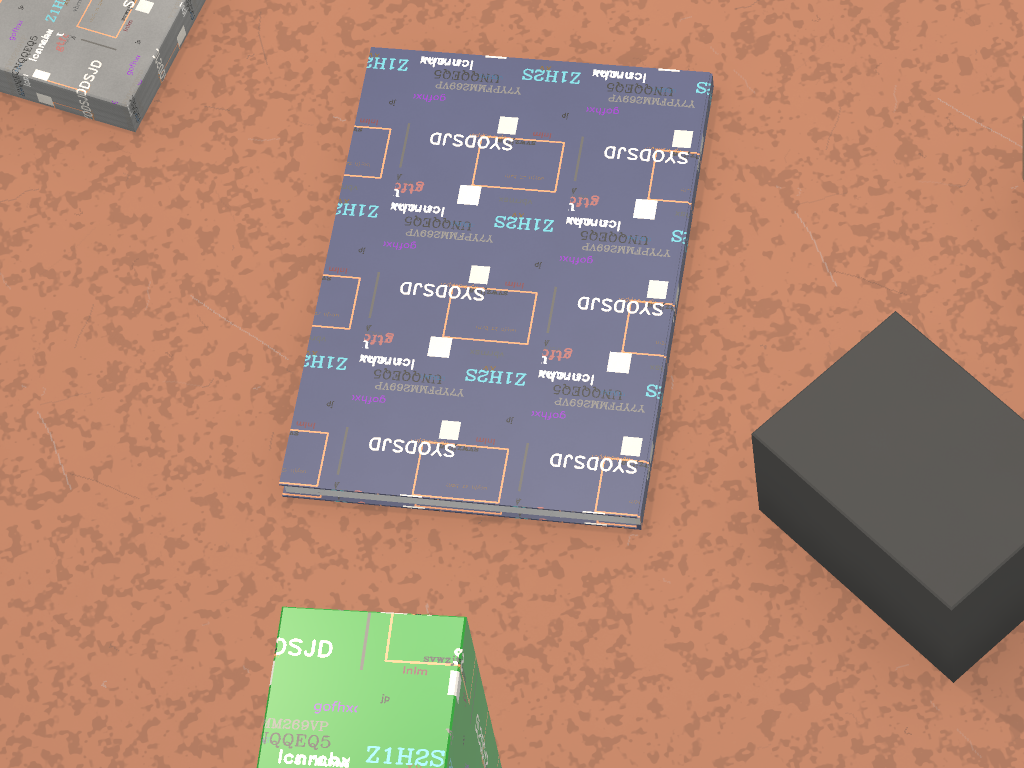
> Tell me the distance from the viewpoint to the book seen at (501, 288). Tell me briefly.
It's roughly 1.93m from the lens.
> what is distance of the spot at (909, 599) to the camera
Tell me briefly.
About 1.79m from the camera.
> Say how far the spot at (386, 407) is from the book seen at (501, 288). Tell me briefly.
They're about 0.08m apart.
